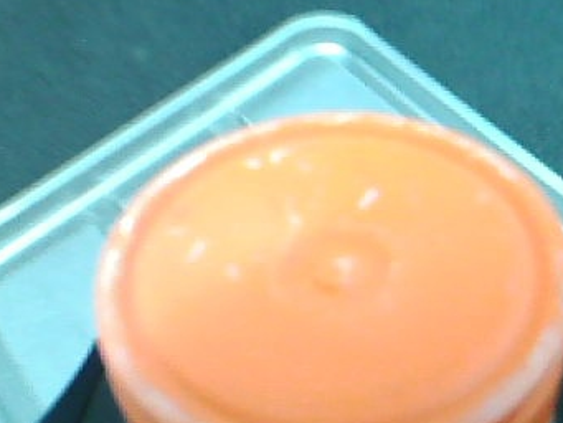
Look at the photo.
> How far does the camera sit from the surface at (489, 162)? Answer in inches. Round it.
~3 inches.
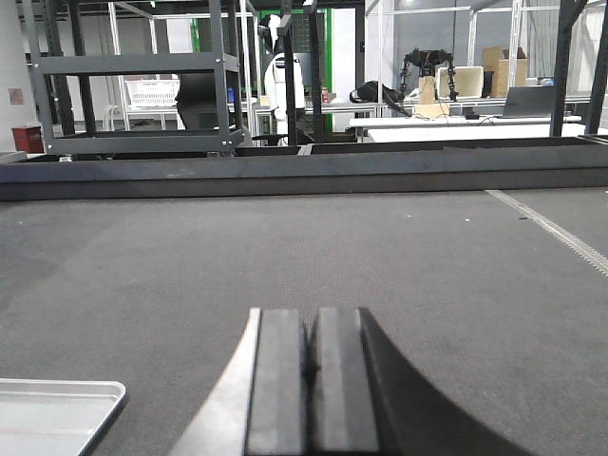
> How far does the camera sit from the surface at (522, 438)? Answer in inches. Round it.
~12 inches.
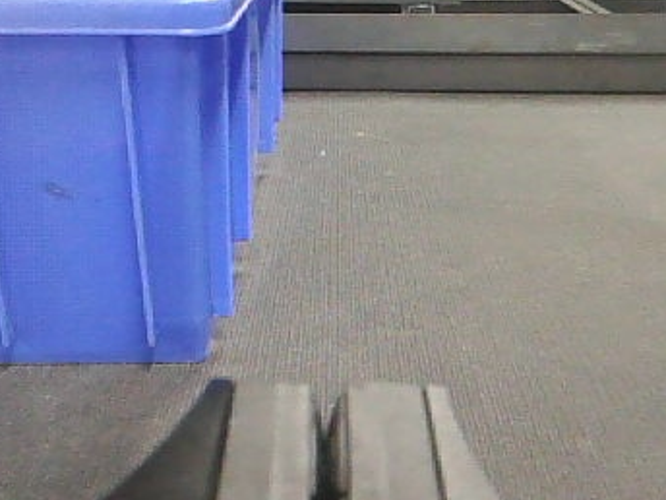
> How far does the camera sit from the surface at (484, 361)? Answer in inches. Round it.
~18 inches.
